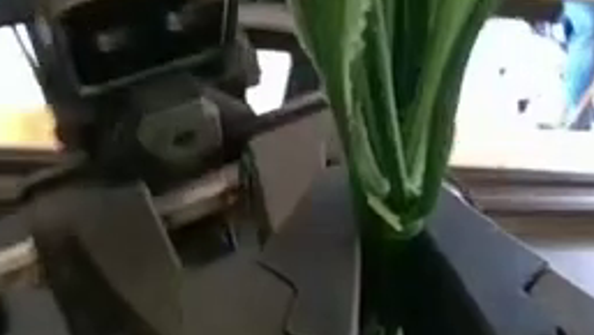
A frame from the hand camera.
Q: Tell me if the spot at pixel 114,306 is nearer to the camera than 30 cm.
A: Yes
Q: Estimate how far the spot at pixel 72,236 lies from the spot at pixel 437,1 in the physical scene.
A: Just about 126 mm.
